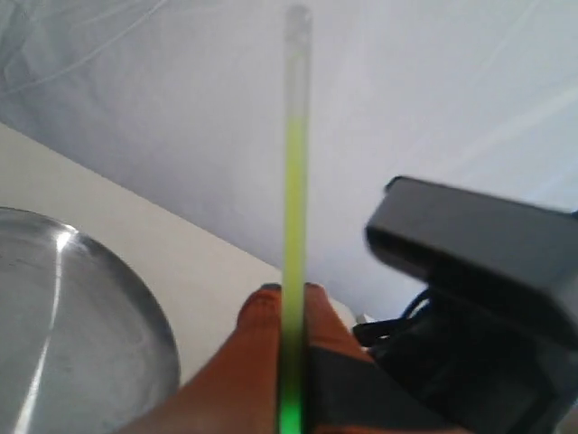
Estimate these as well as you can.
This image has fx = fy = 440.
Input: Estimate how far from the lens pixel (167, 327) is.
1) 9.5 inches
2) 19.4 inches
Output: 2
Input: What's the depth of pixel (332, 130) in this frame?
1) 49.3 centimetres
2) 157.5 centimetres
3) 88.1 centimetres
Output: 3
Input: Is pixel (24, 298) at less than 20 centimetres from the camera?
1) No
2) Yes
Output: 1
